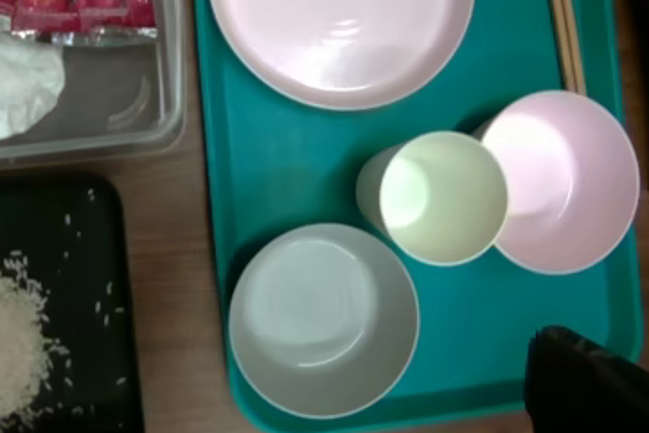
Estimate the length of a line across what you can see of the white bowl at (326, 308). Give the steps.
Actual size ≈ 11.9 cm
Edge pixels: (323, 225), (323, 417)
Size in the image = 417 - 225 = 192 px
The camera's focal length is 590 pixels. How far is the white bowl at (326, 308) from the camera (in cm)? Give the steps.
Distance = focal length · actual size / size in the image = 590 · 11.9 / 192 = 36.6 cm
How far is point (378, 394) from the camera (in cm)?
36.5
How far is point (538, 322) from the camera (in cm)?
42.6
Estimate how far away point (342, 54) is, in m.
0.409
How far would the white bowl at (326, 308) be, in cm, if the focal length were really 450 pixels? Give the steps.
Distance = focal length · actual size / size in the image = 450 · 11.9 / 192 = 27.9 cm
